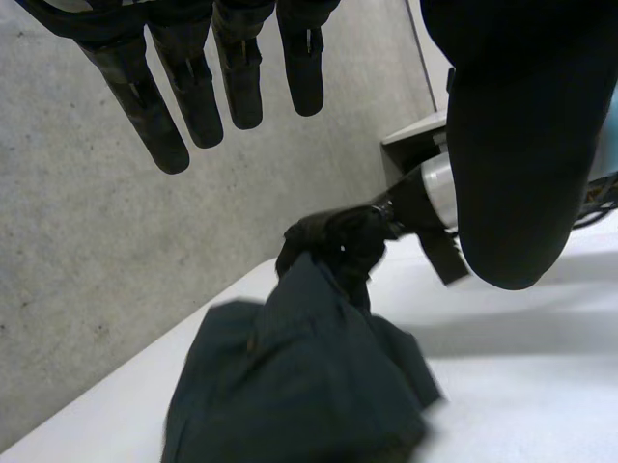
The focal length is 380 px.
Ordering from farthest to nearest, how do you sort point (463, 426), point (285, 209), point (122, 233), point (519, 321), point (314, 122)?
point (314, 122)
point (285, 209)
point (122, 233)
point (519, 321)
point (463, 426)

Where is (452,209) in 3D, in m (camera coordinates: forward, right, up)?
(0.307, 0.116, 0.020)

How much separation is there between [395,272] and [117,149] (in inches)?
21.92

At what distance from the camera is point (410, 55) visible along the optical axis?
7.690 feet

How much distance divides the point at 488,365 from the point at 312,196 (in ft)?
3.044

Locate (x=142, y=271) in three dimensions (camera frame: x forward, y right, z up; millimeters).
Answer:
(715, -317, -70)

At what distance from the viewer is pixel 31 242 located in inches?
22.64

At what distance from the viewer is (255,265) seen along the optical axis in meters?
0.965

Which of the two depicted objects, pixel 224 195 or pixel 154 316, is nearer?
pixel 154 316

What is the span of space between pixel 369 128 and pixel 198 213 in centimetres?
105.6

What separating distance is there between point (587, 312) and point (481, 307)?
100 millimetres

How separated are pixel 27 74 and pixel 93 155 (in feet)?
0.496

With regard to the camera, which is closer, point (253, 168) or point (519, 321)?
point (519, 321)

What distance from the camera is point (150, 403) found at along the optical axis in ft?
1.603

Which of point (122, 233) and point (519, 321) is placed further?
point (122, 233)

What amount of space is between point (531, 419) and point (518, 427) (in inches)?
0.51

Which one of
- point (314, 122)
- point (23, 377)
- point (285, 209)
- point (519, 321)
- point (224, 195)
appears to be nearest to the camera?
point (519, 321)

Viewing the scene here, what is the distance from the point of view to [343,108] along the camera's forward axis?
148.7 cm

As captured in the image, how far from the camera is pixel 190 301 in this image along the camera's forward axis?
0.791 m

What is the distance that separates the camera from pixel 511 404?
0.291m

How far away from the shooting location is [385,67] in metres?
1.957

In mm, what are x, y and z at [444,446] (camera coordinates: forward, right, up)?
(278, 100, -157)

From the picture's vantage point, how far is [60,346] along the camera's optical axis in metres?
0.586
